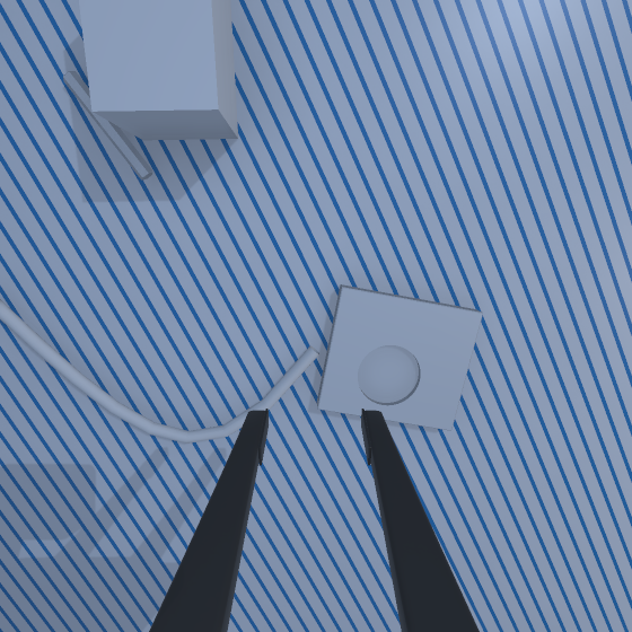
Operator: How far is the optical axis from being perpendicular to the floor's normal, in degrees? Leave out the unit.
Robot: 78
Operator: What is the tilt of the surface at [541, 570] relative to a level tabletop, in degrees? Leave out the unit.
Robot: 0
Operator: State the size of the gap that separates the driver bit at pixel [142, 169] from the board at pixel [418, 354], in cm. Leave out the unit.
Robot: 10.8
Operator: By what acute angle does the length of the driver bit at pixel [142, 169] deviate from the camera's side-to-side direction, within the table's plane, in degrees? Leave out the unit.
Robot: 54
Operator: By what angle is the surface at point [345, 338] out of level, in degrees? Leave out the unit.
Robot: 0
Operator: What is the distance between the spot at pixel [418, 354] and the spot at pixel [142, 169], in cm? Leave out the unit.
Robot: 16.6
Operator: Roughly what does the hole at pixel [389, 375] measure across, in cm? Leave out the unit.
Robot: 3.4
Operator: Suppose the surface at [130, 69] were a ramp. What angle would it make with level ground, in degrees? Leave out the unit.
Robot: 0
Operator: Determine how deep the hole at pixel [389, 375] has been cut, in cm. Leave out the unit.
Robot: 0.3
